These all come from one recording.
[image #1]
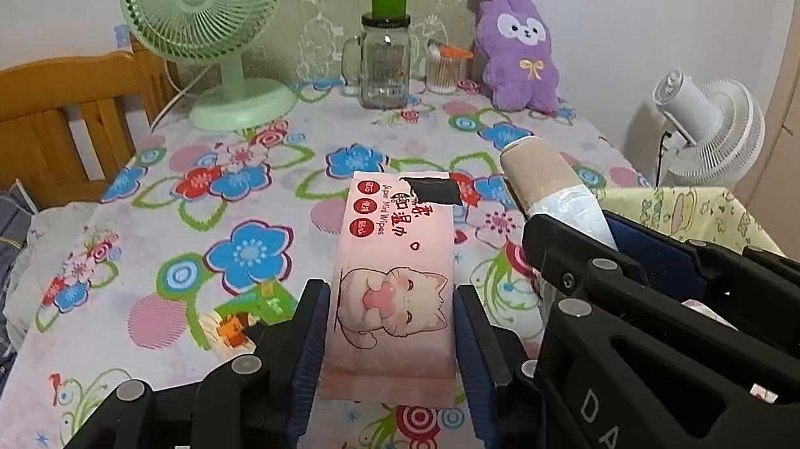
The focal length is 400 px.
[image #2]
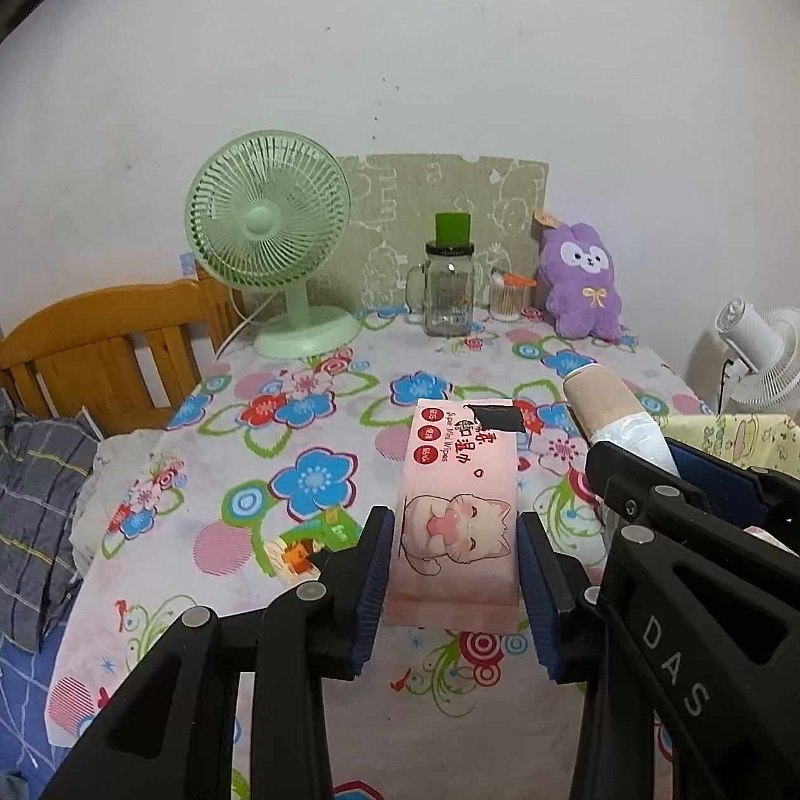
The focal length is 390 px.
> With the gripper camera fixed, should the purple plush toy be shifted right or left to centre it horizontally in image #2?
Left
